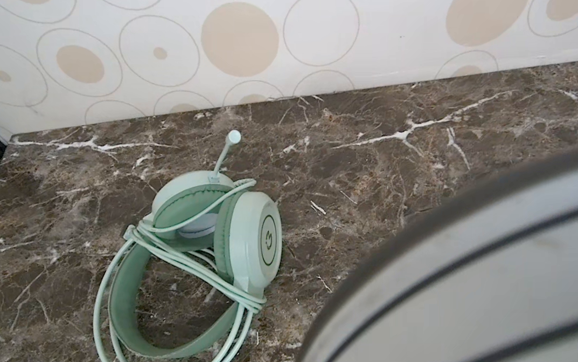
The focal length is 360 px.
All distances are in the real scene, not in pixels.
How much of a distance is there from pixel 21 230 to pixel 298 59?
1.448ft

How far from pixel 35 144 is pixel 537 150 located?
735 mm

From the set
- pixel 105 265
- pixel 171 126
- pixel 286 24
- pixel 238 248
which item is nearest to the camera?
pixel 238 248

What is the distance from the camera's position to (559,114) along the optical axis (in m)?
0.50

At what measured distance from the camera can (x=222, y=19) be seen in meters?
0.48

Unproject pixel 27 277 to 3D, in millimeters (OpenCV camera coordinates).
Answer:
(-328, 115, 460)

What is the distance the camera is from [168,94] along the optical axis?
1.856ft

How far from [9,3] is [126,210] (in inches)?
10.28

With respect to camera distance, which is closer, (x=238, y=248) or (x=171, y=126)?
(x=238, y=248)

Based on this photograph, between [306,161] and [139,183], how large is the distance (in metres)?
0.24

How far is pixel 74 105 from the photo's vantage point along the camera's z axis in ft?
1.87

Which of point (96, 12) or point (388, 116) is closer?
point (96, 12)

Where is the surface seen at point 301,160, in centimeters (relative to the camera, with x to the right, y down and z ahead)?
(1.8, -2.5, 50.8)

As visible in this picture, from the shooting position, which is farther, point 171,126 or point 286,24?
point 171,126

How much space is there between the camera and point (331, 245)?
438 millimetres

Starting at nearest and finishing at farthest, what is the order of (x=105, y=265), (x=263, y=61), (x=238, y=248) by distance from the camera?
(x=238, y=248) < (x=105, y=265) < (x=263, y=61)

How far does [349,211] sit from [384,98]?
0.19m

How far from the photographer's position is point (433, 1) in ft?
1.57

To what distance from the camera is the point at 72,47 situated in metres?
0.50

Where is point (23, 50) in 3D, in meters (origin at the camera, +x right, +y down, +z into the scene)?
(-0.348, -0.158, 0.496)

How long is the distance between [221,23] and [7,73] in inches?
12.16

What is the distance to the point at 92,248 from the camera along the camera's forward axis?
47.2cm

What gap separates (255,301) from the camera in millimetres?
357
